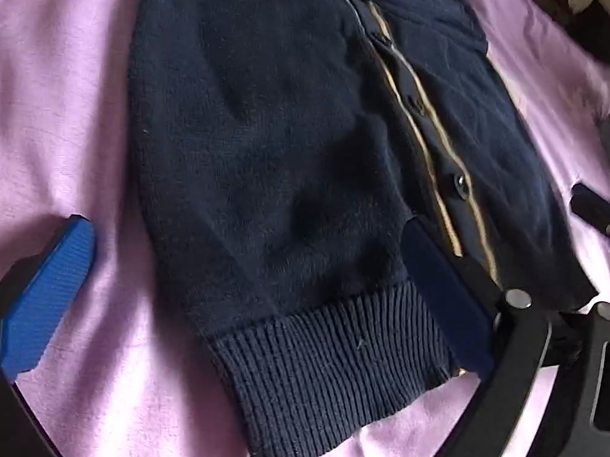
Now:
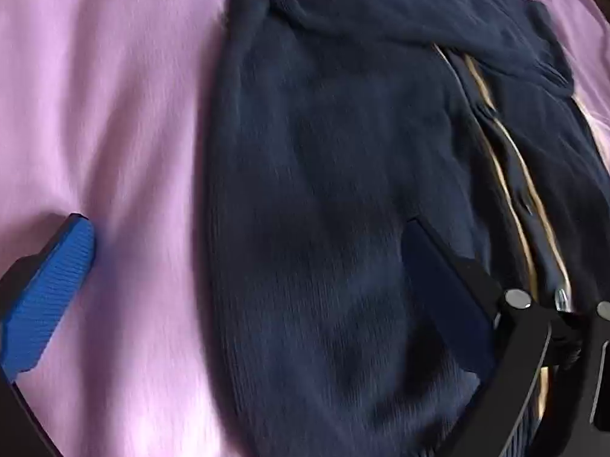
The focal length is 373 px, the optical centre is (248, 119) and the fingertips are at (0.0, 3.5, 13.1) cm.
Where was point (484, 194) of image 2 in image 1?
[374, 92]
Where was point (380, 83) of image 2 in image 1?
[281, 5]
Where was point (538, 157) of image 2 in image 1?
[436, 83]
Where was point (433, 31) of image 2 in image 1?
out of view
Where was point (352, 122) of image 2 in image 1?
[252, 25]
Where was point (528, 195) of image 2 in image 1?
[421, 104]
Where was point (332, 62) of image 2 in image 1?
out of view
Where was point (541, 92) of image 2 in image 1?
[446, 40]
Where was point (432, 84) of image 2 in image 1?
[330, 12]
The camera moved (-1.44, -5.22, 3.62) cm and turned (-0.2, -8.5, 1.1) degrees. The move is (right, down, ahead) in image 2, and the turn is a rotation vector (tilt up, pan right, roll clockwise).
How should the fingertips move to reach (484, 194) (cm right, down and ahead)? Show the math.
Same point in image 1: (374, 92)
Lens distortion: too large to triangulate
Depth by eye ≈ 15.0 cm
Right of the camera ≈ 11.2 cm
Down from the camera ≈ 3.6 cm
From the fingertips = (right, down, depth) − fingertips = (11.2, 3.6, 15.0) − (0.0, 3.5, 13.1) = (11.2, 0.1, 1.9) cm
Between the fingers? no
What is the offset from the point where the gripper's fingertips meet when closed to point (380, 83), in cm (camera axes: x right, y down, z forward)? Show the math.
Same point in image 1: (281, 5)
Lens distortion: small
Without the rotation = (281, 5) rotated by (0.2, 8.5, -1.1) degrees = (336, 0)
Parallax in y = 0 − 83 = -83 px
Pixels from centre = 0 − 119 = -119 px
Depth = (focal length × move down − pixels from centre × move ahead) ÷ parallax = (373 × (-5.22) − (-119) × 3.62) ÷ (-83) = (-1947.06 − (-430.78)) ÷ (-83) = -1516.28 ÷ (-83) = 18.3 cm
Right of the camera ≈ 6.8 cm
Down from the camera ≈ -1.9 cm
From the fingertips = (right, down, depth) − fingertips = (6.8, -1.9, 18.3) − (0.0, 3.5, 13.1) = (6.8, -5.4, 5.2) cm
Between the fingers? no
